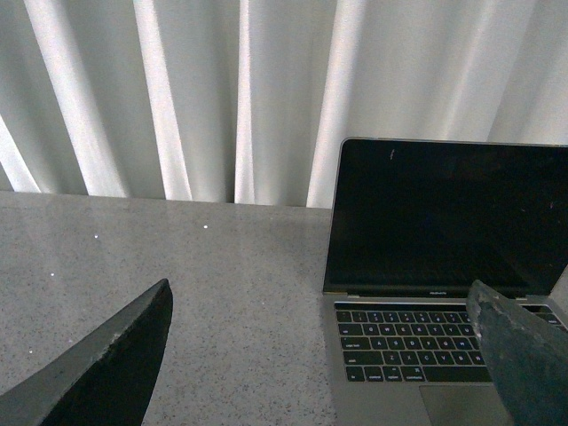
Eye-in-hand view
Distance from the claw tips to the laptop is estimated at 33.1 cm.
